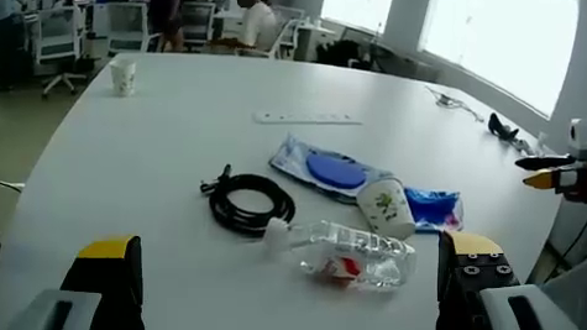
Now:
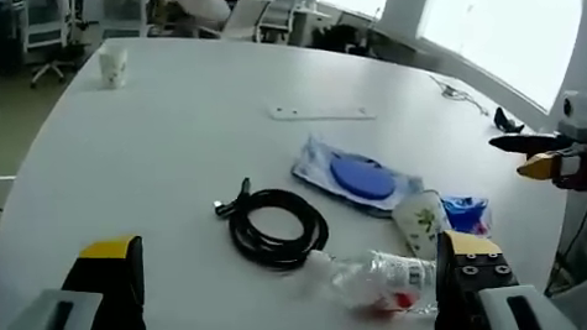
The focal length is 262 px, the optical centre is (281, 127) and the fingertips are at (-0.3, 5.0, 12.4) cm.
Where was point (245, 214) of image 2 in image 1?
[225, 194]
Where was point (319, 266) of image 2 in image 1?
[278, 232]
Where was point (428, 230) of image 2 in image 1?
[384, 212]
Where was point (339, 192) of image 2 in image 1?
[310, 180]
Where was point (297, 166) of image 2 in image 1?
[274, 158]
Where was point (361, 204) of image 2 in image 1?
[330, 191]
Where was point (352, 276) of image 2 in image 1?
[308, 242]
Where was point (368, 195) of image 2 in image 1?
[338, 185]
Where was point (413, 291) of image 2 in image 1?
[359, 258]
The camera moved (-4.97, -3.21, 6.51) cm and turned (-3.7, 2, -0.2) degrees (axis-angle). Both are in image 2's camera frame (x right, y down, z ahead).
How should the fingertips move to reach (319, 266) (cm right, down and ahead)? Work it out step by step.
Match in image 1: (278, 232)
Lens distortion: too large to triangulate
Depth by eye ≈ 21.8 cm
Right of the camera ≈ 3.5 cm
Down from the camera ≈ 13.0 cm
From the fingertips = (right, down, depth) - fingertips = (3.5, 13.0, 21.8) - (-0.3, 5.0, 12.4) = (3.8, 8.0, 9.4) cm
Between the fingers? no
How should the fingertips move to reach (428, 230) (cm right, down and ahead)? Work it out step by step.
Match in image 1: (384, 212)
Lens distortion: too large to triangulate
Depth by eye ≈ 26.0 cm
Right of the camera ≈ 17.5 cm
Down from the camera ≈ 12.3 cm
From the fingertips = (right, down, depth) - fingertips = (17.5, 12.3, 26.0) - (-0.3, 5.0, 12.4) = (17.8, 7.3, 13.6) cm
Between the fingers? no
